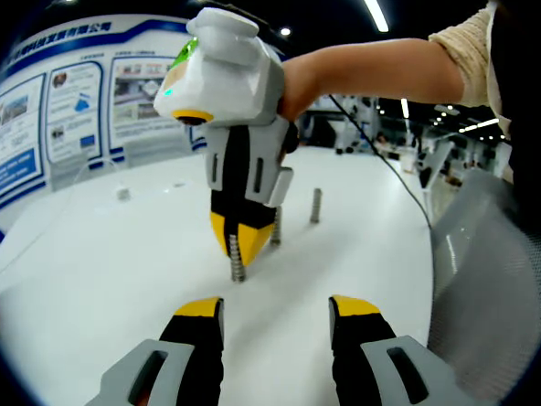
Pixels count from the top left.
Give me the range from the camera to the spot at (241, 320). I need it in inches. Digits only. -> 5.8
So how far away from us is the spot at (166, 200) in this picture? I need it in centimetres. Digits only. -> 40.2
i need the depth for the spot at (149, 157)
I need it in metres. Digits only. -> 0.937
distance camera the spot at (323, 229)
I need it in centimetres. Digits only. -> 30.3
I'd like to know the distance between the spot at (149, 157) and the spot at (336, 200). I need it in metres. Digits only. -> 1.020
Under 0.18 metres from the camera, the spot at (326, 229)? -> No.
